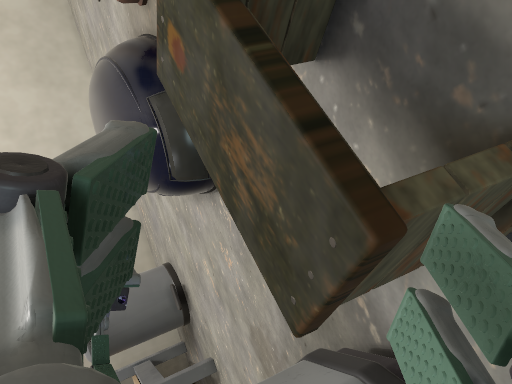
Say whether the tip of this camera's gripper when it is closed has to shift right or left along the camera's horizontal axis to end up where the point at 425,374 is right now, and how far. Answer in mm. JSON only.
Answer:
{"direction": "right", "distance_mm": 38}

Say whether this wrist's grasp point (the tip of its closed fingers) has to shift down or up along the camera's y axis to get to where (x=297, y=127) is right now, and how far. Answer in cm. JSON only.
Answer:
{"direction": "up", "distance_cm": 5.2}

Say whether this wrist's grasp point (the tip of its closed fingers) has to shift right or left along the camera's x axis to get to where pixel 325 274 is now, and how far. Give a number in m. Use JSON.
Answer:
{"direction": "right", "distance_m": 0.032}

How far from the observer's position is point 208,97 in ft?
1.085

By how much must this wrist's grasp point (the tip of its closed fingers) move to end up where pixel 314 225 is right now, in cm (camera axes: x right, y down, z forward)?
(2.5, 0.0, 11.4)

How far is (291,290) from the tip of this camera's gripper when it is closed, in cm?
17.5

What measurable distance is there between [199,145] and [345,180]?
7.71 inches

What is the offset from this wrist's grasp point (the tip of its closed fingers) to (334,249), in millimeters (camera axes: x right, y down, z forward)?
(34, 11, 103)

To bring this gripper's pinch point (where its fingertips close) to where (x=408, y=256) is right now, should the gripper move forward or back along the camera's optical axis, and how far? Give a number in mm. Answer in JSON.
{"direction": "forward", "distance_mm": 171}

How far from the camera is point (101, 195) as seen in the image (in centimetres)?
9.1

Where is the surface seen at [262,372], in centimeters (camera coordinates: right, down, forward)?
(1.5, 41.6, 101.7)

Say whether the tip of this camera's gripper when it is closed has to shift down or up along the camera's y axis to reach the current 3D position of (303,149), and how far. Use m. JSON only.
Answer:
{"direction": "up", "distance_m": 0.041}

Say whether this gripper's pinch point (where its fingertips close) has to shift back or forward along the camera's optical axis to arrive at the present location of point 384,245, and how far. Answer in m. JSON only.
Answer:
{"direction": "forward", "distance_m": 0.075}

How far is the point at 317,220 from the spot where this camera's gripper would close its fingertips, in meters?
0.113

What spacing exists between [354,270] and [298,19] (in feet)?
0.972

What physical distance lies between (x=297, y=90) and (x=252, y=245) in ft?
0.447

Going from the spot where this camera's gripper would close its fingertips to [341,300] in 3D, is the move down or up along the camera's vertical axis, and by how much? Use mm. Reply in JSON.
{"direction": "down", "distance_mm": 47}

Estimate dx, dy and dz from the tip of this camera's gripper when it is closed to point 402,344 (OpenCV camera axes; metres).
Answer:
(0.038, 0.028, 0.008)

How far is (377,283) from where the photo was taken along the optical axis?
0.335 m

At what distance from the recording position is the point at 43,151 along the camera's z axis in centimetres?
197.7
